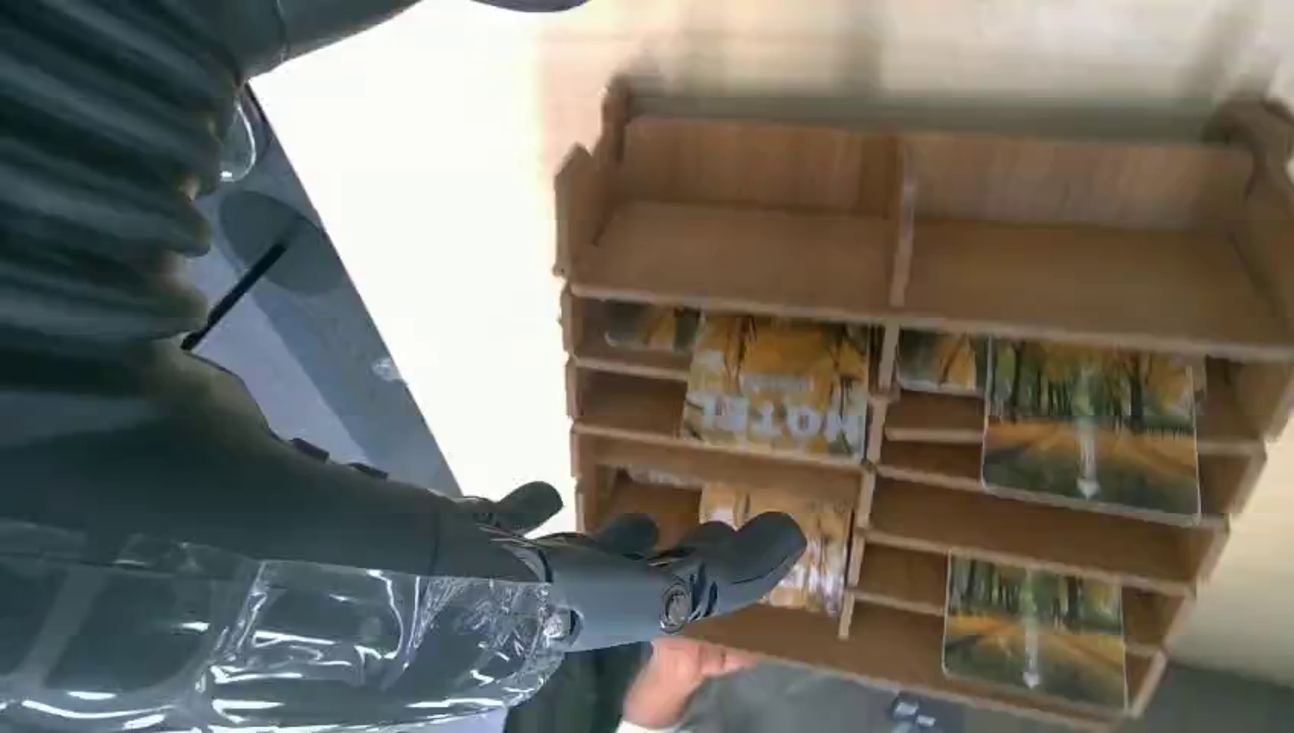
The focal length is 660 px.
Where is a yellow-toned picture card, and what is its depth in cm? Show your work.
Pixel: (778, 388)
Endpoints: (686, 379), (867, 394)
Apparent span = sqrt((867 - 686)^2 + (394 - 379)^2) = 182 px
Actual span ≈ 5.5 cm
Distance from the camera = focal length * actual span / apparent span = 660 * 5.5 / 182 = 19.9 cm
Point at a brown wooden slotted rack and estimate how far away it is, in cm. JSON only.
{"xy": [1068, 176], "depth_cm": 20.1}
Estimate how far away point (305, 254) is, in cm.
141.6
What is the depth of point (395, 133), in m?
0.27
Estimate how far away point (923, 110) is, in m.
0.21
